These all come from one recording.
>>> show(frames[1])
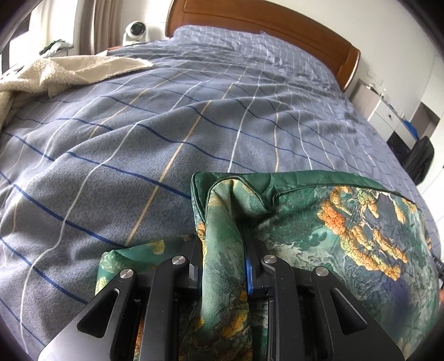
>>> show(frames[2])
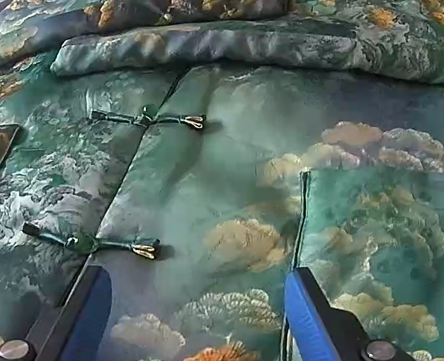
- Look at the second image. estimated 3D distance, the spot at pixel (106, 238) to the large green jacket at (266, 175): 0.089 m
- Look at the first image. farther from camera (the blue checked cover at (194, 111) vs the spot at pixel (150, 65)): The spot at pixel (150, 65)
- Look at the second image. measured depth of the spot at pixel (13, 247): 0.194 m
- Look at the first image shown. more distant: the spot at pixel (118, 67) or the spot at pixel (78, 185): The spot at pixel (118, 67)
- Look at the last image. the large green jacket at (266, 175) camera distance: 0.205 m
